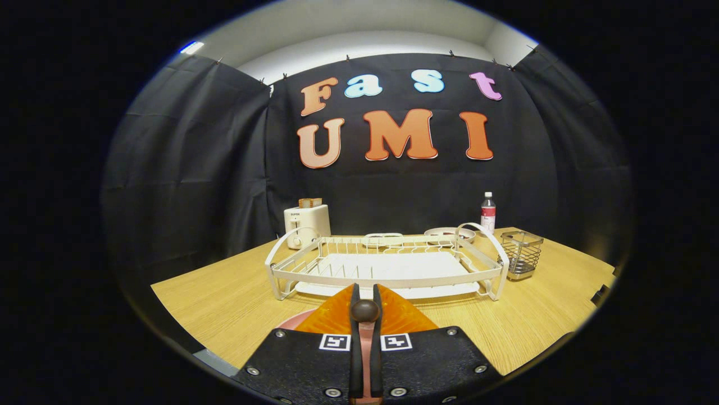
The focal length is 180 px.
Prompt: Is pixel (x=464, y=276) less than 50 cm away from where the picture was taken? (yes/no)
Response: Yes

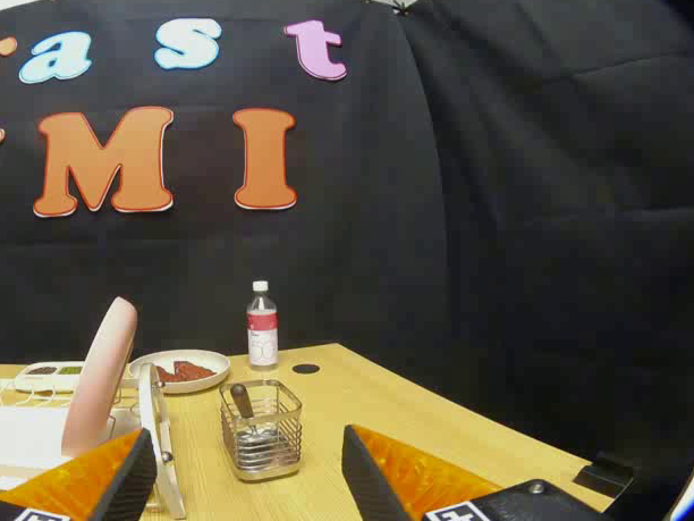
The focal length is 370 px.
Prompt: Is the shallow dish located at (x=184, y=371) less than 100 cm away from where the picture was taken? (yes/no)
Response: Yes

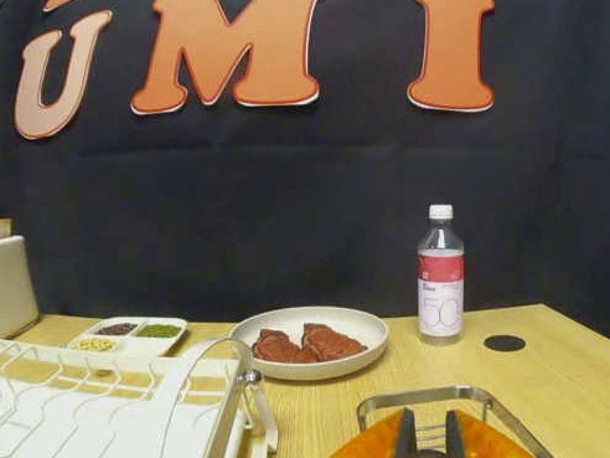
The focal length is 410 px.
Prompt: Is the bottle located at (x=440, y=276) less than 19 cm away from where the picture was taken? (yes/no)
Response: No

